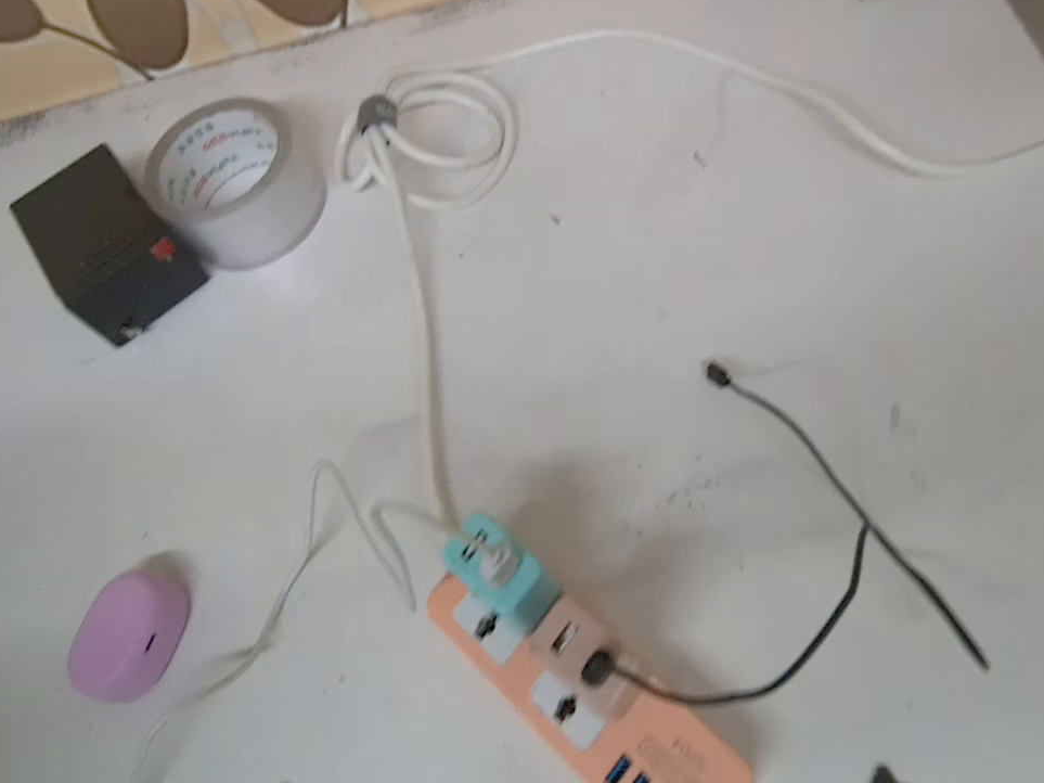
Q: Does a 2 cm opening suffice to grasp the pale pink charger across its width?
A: No
